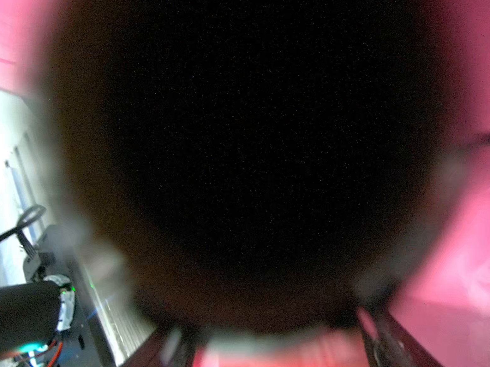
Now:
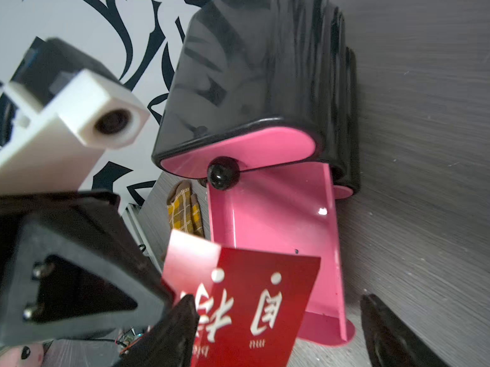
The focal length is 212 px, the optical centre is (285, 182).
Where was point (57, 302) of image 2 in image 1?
moved
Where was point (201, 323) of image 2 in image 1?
moved
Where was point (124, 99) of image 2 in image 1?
moved
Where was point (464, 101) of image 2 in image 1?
out of view
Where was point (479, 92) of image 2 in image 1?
out of view
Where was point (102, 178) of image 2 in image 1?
out of view
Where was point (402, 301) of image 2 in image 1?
out of view
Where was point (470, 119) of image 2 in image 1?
out of view
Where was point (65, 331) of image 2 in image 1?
moved
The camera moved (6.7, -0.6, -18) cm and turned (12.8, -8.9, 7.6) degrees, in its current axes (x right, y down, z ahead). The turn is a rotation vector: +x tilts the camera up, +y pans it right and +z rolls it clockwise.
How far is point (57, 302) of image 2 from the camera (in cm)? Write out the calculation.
Match in image 1: it moved, so can't triangulate
Depth by eye ≈ 12.0 cm
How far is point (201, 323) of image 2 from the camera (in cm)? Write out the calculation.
Match in image 1: it moved, so can't triangulate
Depth by eye ≈ 11.1 cm
